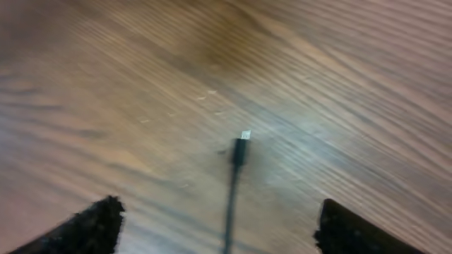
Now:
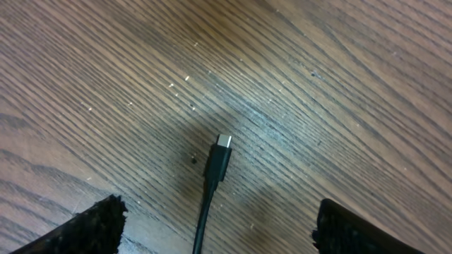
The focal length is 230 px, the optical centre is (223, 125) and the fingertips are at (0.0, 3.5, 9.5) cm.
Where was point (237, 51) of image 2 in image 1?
[246, 68]
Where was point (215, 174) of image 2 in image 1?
[239, 161]
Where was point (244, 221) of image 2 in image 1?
[264, 196]
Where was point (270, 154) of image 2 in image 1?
[280, 142]
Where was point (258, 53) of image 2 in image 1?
[263, 67]
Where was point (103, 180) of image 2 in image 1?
[156, 171]
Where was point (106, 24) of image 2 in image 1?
[150, 60]
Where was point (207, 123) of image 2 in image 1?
[229, 124]
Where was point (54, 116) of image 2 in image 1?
[119, 129]
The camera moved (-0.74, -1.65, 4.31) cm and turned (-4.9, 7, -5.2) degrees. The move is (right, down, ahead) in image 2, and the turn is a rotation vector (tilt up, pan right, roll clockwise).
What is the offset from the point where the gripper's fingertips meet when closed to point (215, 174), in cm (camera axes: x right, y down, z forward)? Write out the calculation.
Match in image 1: (239, 161)
Lens distortion: small
Corrected for the turn = (239, 161) rotated by (4.9, -7, 5.2) degrees = (208, 141)
Shift in y = 141 - 174 = -33 px
Pixels from centre = 141 - 125 = 16 px
Depth = (focal length * move down - pixels from centre * move ahead) / shift = (230 * (-1.65) - 16 * 4.31) / (-33) = (-379.5 - 68.96) / (-33) = -448.46 / (-33) = 13.6 cm
Right of the camera = (x - centre x) * depth / focal length = (215 - 223) * 13.6 / 230 = -0.5 cm
Down from the camera = (y - centre y) * depth / focal length = (174 - 125) * 13.6 / 230 = 2.9 cm
From the fingertips = (right, down, depth) - fingertips = (-0.5, 2.9, 13.6) - (0.0, 3.5, 9.5) = (-0.5, -0.6, 4.1) cm
If I closed now, would that point be between the fingertips? no
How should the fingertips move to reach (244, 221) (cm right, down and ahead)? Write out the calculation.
Match in image 1: (264, 196)
Lens distortion: small
Corrected for the turn = (264, 196) rotated by (4.9, -7, 5.2) degrees = (229, 176)
Shift in y = 176 - 221 = -45 px
Pixels from centre = 176 - 125 = 51 px
Depth = (focal length * move down - pixels from centre * move ahead) / shift = (230 * (-1.65) - 51 * 4.31) / (-45) = (-379.5 - 219.81) / (-45) = -599.31 / (-45) = 13.3 cm
Right of the camera = (x - centre x) * depth / focal length = (244 - 223) * 13.3 / 230 = 1.2 cm
Down from the camera = (y - centre y) * depth / focal length = (221 - 125) * 13.3 / 230 = 5.6 cm
From the fingertips = (right, down, depth) - fingertips = (1.2, 5.6, 13.3) - (0.0, 3.5, 9.5) = (1.2, 2.1, 3.8) cm
If I closed now, would that point be between the fingertips? no
